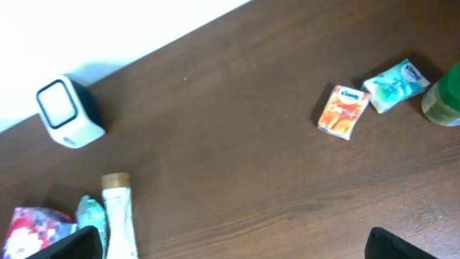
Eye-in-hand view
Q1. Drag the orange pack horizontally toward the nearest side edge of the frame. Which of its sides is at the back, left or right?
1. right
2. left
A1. 2.

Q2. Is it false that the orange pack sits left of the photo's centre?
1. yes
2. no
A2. 1.

